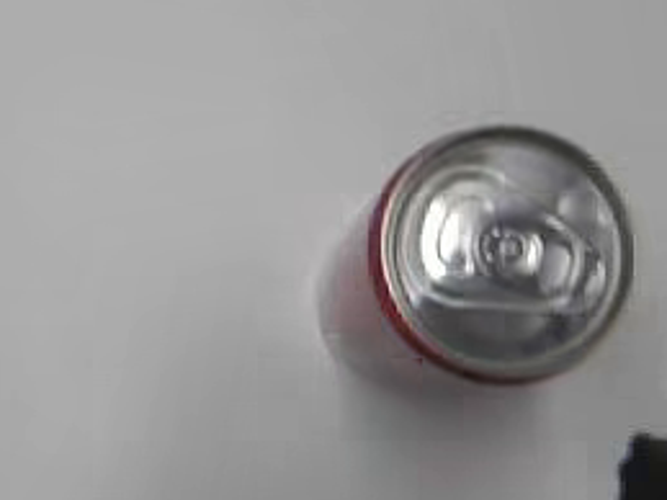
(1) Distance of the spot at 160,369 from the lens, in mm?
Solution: 378
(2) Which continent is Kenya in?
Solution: Kenya is in Africa.
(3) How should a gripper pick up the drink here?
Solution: Grip its sides gently, keeping it upright.
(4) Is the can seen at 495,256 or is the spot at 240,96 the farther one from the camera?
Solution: spot at 240,96
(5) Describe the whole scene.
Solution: A drink can with a silver top and some red on its side stands on a plain, pale surface, seen from above. A small part of something black shows at the bottom right corner. The rest of the surface looks empty.
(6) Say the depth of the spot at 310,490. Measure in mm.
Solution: 378
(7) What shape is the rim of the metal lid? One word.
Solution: Round
